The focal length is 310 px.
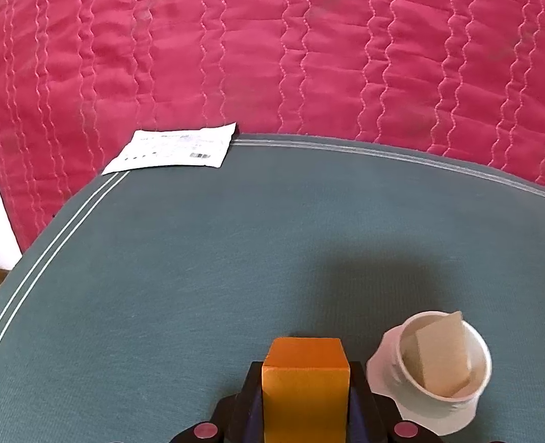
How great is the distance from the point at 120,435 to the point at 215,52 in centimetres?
39.8

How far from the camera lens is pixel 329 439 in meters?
0.09

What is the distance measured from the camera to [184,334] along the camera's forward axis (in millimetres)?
157

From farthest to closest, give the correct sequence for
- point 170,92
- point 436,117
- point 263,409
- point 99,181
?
point 170,92 > point 436,117 > point 99,181 > point 263,409

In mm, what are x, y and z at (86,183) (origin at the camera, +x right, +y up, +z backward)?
(-314, 80, -466)

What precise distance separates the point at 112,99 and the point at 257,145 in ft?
0.77

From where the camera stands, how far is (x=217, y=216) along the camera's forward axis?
24.9 centimetres

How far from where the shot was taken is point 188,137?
377 millimetres

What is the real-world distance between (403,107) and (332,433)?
381 millimetres

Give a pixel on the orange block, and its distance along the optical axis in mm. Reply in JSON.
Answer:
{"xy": [306, 410], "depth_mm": 93}

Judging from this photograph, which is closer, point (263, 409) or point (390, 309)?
point (263, 409)

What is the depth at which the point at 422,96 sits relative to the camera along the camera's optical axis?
350 millimetres

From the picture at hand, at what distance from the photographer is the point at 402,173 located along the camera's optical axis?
318mm

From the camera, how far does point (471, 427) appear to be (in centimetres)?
10.3

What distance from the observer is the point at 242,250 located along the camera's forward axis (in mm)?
213

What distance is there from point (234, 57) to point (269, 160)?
0.504 ft

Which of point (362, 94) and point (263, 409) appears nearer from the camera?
point (263, 409)

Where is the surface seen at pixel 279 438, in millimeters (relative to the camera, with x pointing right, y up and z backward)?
(1, -76, -92)
